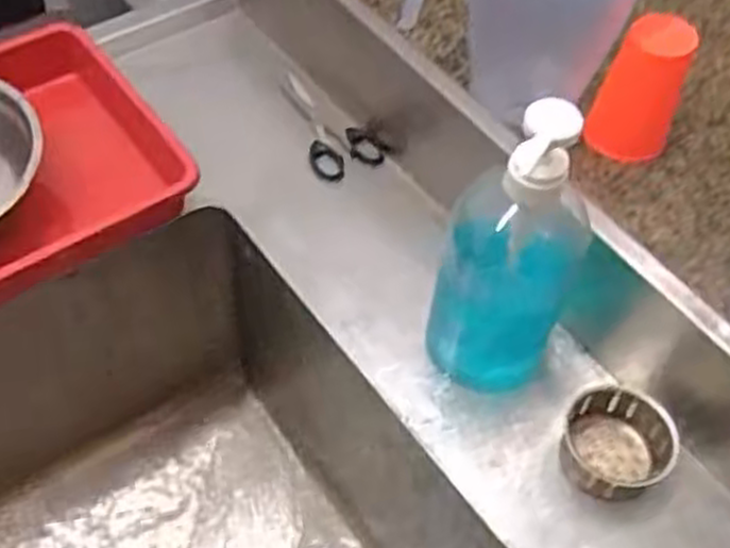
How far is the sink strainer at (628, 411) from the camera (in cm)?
60.3
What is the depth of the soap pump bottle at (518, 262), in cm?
56.5
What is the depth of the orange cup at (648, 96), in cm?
71.1
